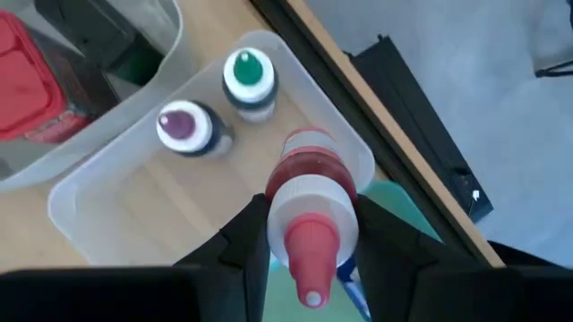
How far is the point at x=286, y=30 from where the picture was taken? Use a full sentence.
The picture puts the point at x=286, y=30 at a depth of 9.3 inches.

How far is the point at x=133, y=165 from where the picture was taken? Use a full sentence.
The picture puts the point at x=133, y=165 at a depth of 9.7 inches.

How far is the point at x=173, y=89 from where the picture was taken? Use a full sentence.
The picture puts the point at x=173, y=89 at a depth of 8.9 inches.

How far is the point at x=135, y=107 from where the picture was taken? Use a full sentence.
The picture puts the point at x=135, y=107 at a depth of 8.1 inches.

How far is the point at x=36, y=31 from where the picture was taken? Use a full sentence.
The picture puts the point at x=36, y=31 at a depth of 6.9 inches.

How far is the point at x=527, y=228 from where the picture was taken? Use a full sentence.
The picture puts the point at x=527, y=228 at a depth of 46.0 inches.

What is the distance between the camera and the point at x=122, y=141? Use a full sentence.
From the look of it, the point at x=122, y=141 is 7.5 inches from the camera.

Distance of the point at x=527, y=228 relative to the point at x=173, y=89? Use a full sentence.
In the real scene, the point at x=173, y=89 and the point at x=527, y=228 are separated by 57.8 inches, point to point.

